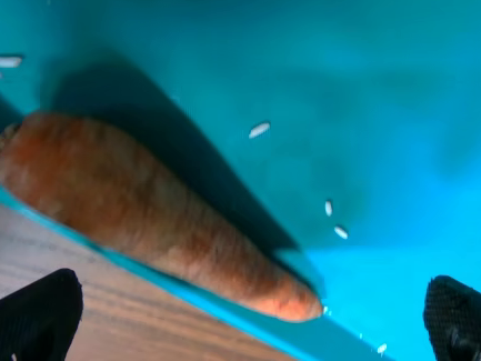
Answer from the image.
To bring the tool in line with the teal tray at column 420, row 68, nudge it right.
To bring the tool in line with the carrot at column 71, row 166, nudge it left.
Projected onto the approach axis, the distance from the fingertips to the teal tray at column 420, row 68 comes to 2.5 centimetres.
